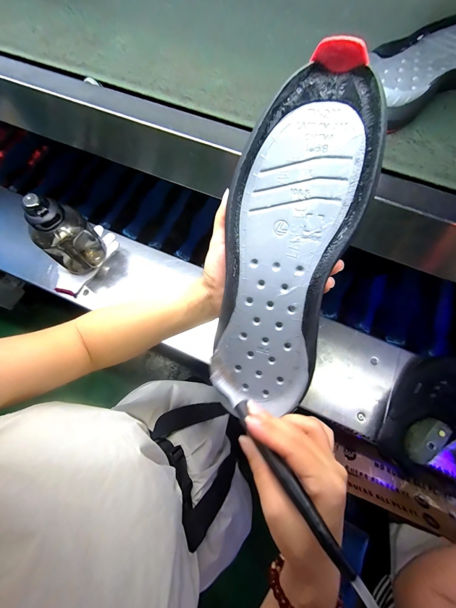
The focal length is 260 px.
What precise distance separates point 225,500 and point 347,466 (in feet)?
1.458

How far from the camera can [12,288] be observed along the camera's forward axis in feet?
3.227

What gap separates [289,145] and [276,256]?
0.297 ft

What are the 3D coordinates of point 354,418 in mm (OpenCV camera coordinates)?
(288, 261, 591)

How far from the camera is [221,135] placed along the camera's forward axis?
0.323 m

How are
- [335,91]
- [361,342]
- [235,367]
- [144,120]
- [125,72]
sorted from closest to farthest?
[335,91] → [235,367] → [144,120] → [125,72] → [361,342]

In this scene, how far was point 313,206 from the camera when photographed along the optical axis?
0.222 meters

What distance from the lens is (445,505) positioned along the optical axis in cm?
63.2

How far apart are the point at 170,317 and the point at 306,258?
0.155m

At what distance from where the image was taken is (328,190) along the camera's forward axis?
215mm

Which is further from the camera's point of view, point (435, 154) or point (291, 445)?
point (435, 154)

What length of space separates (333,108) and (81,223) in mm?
577

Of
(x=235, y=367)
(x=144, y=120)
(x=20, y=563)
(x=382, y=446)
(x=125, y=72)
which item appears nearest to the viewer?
(x=20, y=563)

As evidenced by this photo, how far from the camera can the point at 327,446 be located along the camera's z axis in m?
0.209

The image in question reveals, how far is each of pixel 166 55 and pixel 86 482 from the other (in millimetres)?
514

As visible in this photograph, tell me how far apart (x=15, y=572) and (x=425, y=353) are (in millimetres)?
816

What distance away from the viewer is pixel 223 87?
0.353 metres

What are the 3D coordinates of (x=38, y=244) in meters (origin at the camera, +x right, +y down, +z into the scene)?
(-0.411, -0.130, 0.561)

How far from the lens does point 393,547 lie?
59.1 centimetres

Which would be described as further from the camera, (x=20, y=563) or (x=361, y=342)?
(x=361, y=342)

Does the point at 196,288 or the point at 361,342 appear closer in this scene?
the point at 196,288

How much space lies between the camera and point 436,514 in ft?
2.006

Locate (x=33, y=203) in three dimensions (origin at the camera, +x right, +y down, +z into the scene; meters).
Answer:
(-0.368, -0.189, 0.488)
